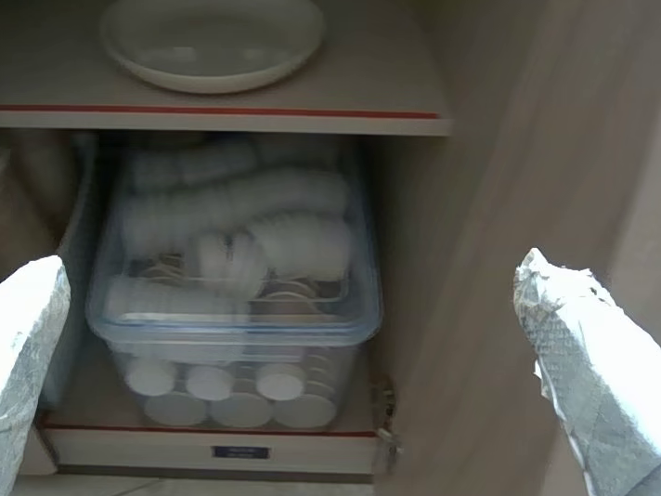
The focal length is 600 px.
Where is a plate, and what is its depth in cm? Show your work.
Position in the image: (213, 33)
Opposite edges: (101, 34), (323, 34)
Span in the image = 323 - 101 = 222 px
Actual span ~ 20.4 cm
Depth = focal length * actual span / span in the image = 600 * 20.4 / 222 = 55.1 cm
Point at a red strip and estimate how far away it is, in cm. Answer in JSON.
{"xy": [10, 108], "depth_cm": 50.0}
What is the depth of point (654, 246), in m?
0.244
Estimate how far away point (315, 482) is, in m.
0.826
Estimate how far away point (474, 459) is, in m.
0.448
